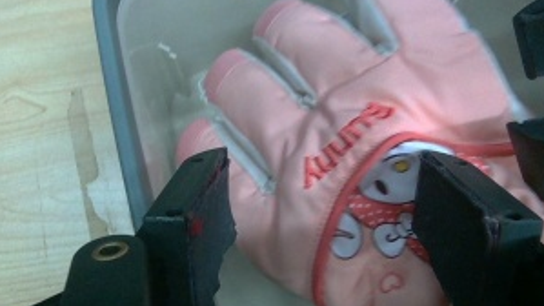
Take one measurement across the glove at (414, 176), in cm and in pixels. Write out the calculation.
Real size ≈ 7.4 cm
Edge pixels: (298, 293), (505, 85)
Size in the image = √((505 − 298)² + (293 − 85)²) = 293 px
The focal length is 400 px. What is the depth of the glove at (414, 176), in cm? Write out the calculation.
Depth = focal length × real size / size in the image = 400 × 7.4 / 293 = 10.1 cm
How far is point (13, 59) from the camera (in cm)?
21.9
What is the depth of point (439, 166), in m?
0.085
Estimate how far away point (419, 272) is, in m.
0.094
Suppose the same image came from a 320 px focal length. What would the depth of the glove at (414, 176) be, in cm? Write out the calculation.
Depth = focal length × real size / size in the image = 320 × 7.4 / 293 = 8.1 cm
